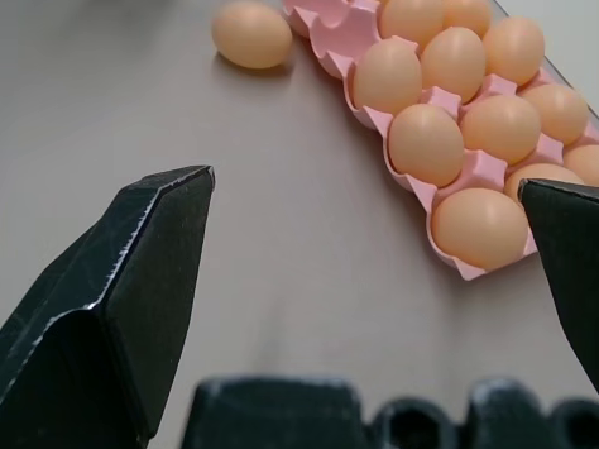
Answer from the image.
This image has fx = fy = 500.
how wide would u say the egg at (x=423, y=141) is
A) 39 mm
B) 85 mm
A)
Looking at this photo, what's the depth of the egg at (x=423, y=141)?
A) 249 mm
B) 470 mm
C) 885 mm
A)
